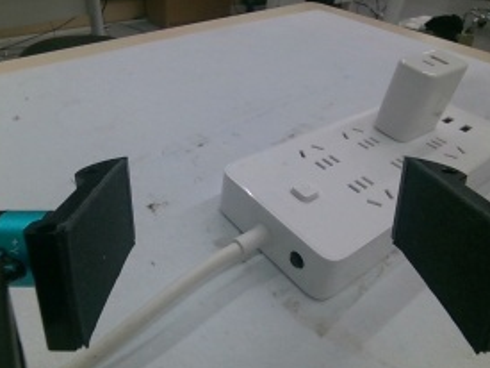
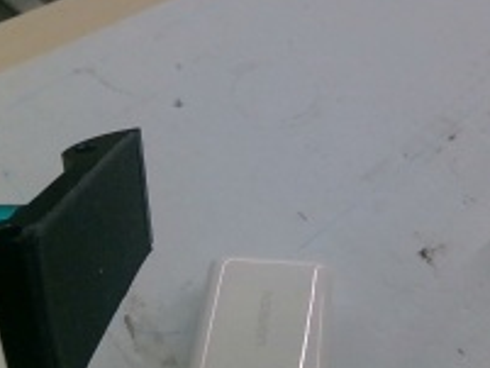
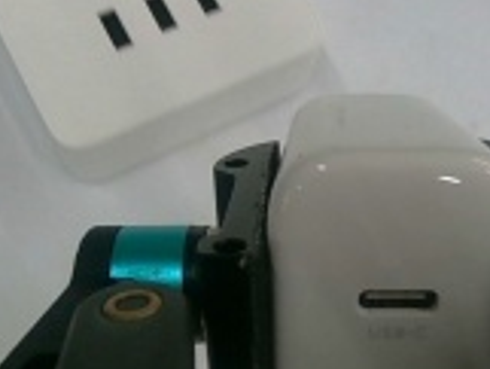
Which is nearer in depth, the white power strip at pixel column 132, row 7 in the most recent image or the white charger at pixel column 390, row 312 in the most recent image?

The white charger

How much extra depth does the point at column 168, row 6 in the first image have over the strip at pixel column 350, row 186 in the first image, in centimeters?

About 217.8 centimeters

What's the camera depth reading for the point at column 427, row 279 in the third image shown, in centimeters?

About 8.2 centimeters

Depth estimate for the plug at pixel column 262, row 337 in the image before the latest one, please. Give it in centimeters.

About 18.2 centimeters

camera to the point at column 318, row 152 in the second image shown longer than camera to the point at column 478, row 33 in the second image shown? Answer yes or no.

No

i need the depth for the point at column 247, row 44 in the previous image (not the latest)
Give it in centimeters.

About 32.8 centimeters

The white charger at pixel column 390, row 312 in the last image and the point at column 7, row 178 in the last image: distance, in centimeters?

About 15.7 centimeters

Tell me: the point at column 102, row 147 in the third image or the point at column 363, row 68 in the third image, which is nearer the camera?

The point at column 102, row 147 in the third image

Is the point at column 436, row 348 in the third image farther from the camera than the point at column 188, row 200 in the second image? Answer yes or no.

No

